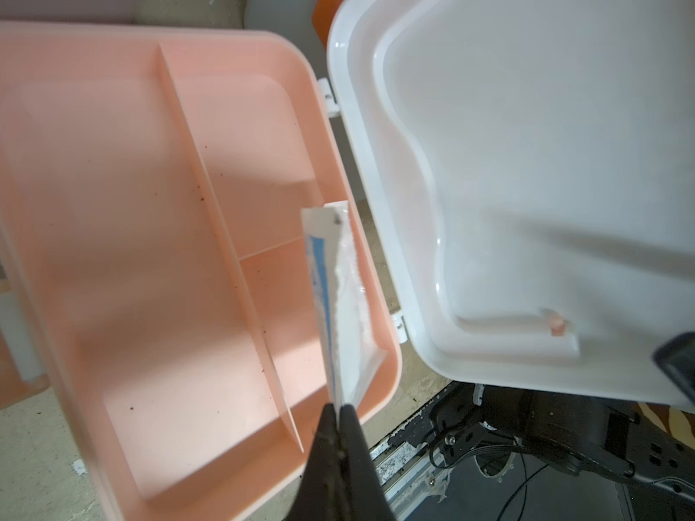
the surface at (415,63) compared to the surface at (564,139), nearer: surface at (564,139)
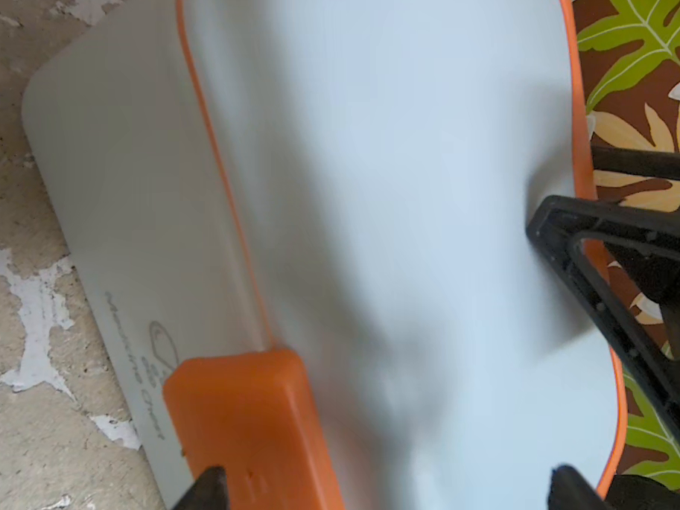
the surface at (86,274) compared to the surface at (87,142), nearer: surface at (87,142)
